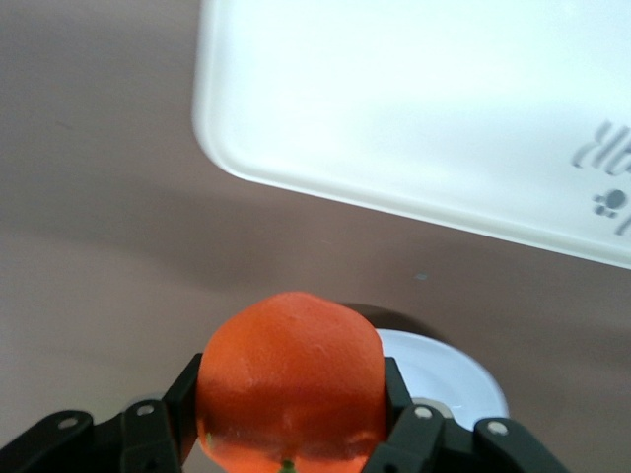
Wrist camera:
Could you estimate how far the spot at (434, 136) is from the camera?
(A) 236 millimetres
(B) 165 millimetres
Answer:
(A) 236 millimetres
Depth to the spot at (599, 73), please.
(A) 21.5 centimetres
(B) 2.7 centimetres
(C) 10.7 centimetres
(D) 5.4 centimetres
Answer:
(A) 21.5 centimetres
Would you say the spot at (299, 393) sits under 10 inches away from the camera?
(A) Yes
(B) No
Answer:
(A) Yes
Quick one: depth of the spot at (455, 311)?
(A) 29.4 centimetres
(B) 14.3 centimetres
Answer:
(A) 29.4 centimetres
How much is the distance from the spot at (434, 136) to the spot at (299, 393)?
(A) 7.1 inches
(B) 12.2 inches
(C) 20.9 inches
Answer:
(A) 7.1 inches
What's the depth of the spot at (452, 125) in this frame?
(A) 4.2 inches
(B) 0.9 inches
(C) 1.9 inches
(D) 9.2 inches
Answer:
(D) 9.2 inches
